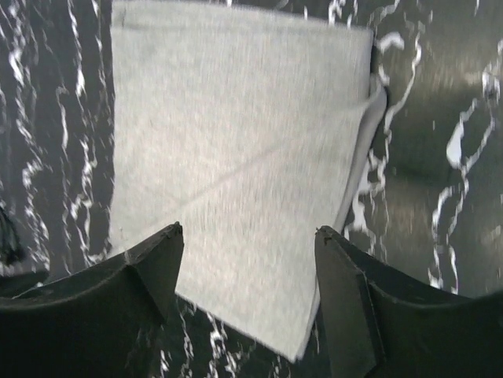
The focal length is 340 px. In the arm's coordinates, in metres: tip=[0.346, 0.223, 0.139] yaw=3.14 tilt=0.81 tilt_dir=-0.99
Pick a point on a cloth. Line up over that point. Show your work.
Cloth: at (243, 100)
Spot straight below the gripper: (334, 183)
Error right in the picture: about -0.078 m
Error up in the picture: about 0.062 m
Picture right, in the arm's axes = (cos(yaw), sin(yaw)) = (cos(3.14), sin(3.14)) = (-1.000, 0.002)
Picture up, in the arm's axes = (-sin(yaw), cos(yaw)) = (-0.002, -1.000)
Move = error right * picture right + error up * picture up = -0.078 * (-1.000, 0.002) + 0.062 * (-0.002, -1.000) = (0.078, -0.062) m
Target = tip + move = (0.346, 0.223) + (0.078, -0.062) = (0.424, 0.161) m
Distance to move = sqrt(0.078^2 + (-0.062)^2) = 0.100 m
Lined up already (within 0.02 m)? 0.100 >= 0.02, so no
